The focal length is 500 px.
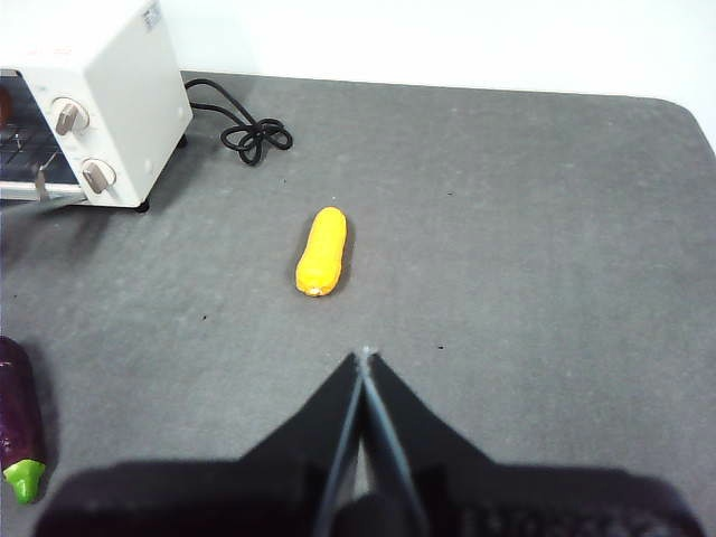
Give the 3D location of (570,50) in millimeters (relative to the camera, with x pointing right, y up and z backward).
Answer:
(314, 334, -783)

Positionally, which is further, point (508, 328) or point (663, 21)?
point (663, 21)

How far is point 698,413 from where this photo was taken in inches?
17.87

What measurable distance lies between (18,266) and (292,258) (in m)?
0.306

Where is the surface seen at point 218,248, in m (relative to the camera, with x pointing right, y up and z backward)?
(-0.174, 0.021, -0.591)

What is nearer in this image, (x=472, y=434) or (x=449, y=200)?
(x=472, y=434)

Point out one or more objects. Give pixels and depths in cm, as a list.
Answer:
- corn cob (321,252): 53.9 cm
- table (537,224): 62.2 cm

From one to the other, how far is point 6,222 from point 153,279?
0.734 feet

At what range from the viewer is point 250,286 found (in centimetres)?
55.3

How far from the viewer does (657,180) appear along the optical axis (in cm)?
67.9

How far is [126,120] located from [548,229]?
0.502m

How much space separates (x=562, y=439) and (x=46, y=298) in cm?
53.3

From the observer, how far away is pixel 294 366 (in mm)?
486

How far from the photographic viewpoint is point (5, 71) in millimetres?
479

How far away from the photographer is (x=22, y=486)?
39.1 centimetres

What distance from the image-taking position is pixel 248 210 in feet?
2.087

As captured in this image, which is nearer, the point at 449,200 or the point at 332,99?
the point at 449,200

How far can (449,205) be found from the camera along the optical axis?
0.647 m
